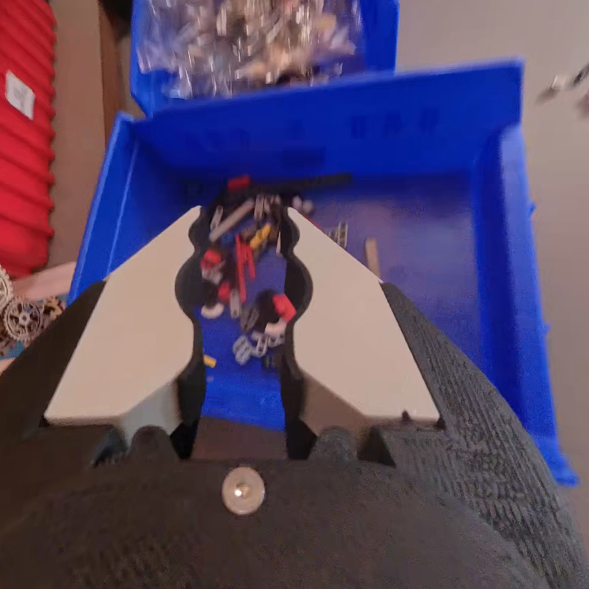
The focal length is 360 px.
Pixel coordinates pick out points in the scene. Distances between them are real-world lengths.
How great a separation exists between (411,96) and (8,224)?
33.9cm

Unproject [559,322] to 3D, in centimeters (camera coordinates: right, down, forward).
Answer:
(17.4, 1.5, 27.3)

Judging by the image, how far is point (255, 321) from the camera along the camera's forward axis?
0.308 m

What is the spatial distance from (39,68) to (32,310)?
309 mm

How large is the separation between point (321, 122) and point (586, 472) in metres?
0.276

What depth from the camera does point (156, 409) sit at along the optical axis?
0.223 ft

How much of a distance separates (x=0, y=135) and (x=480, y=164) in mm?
418

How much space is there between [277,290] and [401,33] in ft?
0.913

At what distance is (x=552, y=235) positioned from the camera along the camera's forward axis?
0.926 ft

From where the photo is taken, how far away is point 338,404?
0.234 feet

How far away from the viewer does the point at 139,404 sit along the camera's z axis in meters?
0.065

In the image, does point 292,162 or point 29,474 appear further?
point 292,162

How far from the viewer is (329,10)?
301 millimetres

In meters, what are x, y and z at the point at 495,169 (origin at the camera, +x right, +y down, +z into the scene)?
(0.136, -0.089, 0.261)

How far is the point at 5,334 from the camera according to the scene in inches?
10.24

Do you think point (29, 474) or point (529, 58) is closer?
point (29, 474)

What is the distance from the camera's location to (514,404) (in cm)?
23.6

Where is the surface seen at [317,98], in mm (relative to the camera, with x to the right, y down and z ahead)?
(15, -135, 234)

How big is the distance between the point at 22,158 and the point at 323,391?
38.7 cm

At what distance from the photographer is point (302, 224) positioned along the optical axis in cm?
12.0
